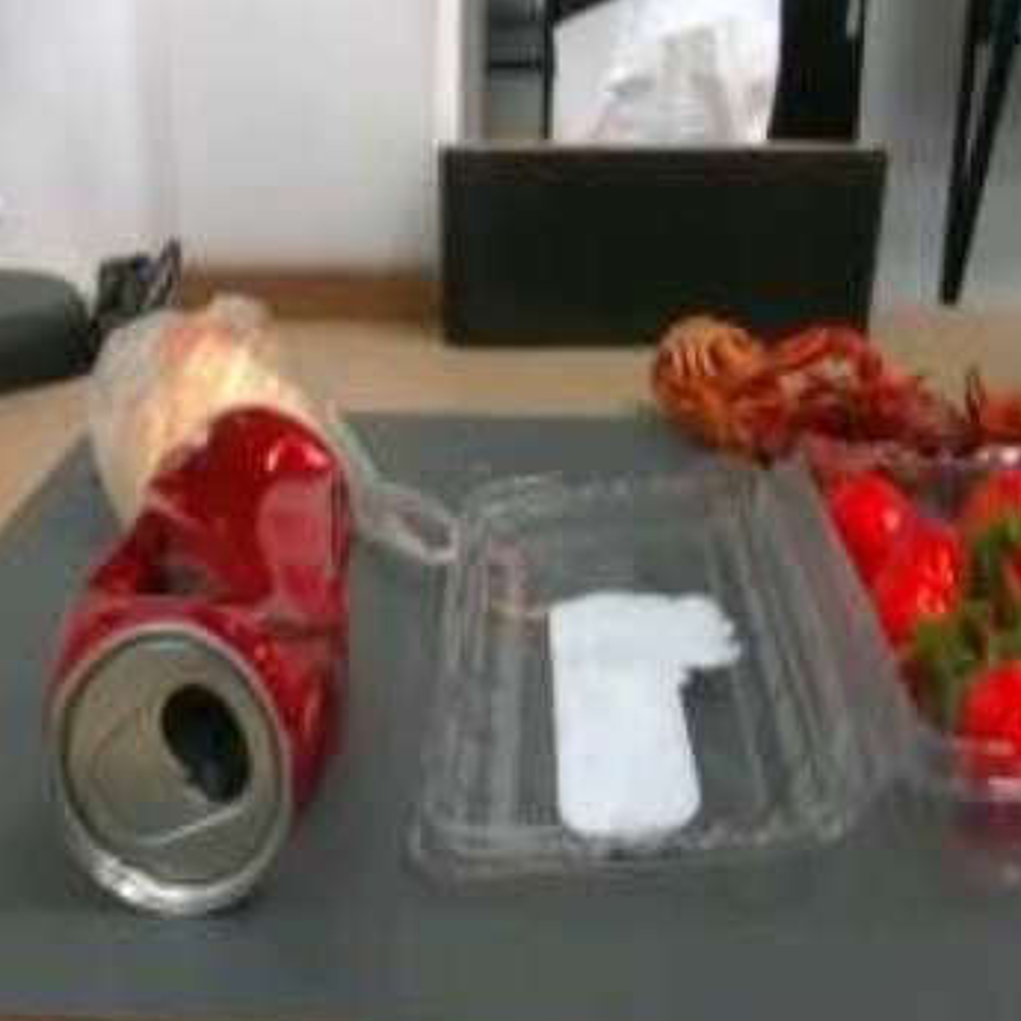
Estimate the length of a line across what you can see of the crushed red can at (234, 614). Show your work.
Real span ≈ 13.2 cm
Edge pixels: (106, 885), (319, 436)
Span in the image = √((319 - 106)² + (885 - 436)²) = 497 px
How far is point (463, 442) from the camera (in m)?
0.63
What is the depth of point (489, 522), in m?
0.49
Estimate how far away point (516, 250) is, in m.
0.77
